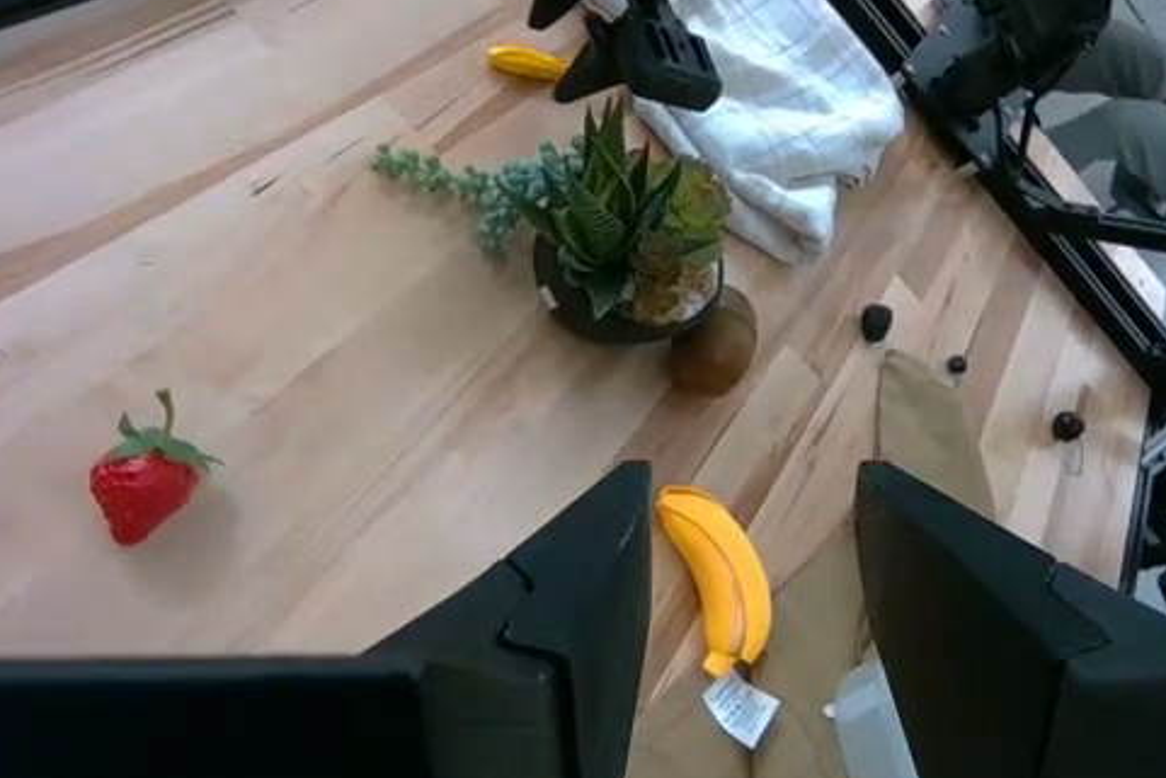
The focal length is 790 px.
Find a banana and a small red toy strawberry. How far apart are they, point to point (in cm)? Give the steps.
Banana: at (709, 539), depth: about 40.4 cm
Small red toy strawberry: at (144, 478), depth: about 27.8 cm
Gap in the image plane: about 21.0 cm
Depth gap = 40.4 - 27.8 = 12.6 cm
Straight-line distance = sqrt(gap in the image plane^2 + depth gap^2) = sqrt(21.0^2 + 12.6^2) = 24.5 cm
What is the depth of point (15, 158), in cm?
31.1
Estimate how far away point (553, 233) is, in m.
0.359
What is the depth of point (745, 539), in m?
0.412
